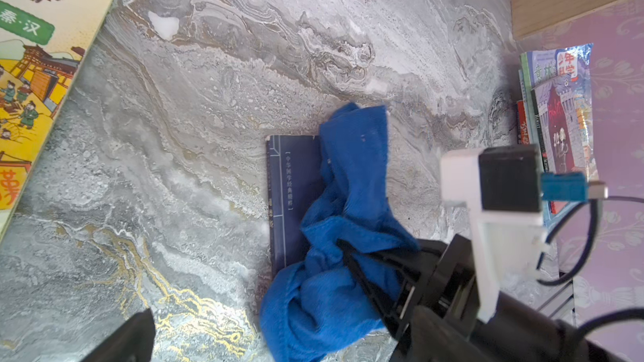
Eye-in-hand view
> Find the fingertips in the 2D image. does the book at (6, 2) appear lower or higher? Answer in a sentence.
The book at (6, 2) is higher in the 2D image.
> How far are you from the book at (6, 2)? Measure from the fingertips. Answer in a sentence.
The gap between the jaw tips and the book at (6, 2) is about 23 cm.
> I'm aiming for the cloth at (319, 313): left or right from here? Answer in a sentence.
The cloth at (319, 313) is positioned to the gripper's right.
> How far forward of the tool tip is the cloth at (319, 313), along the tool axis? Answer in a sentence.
The gripper's remaining advance to be level with the cloth at (319, 313) is 7 cm.
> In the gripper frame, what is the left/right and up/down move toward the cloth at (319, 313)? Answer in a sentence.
To line the gripper up with the cloth at (319, 313) in its own frame, it should move 3 cm right and 10 cm down.
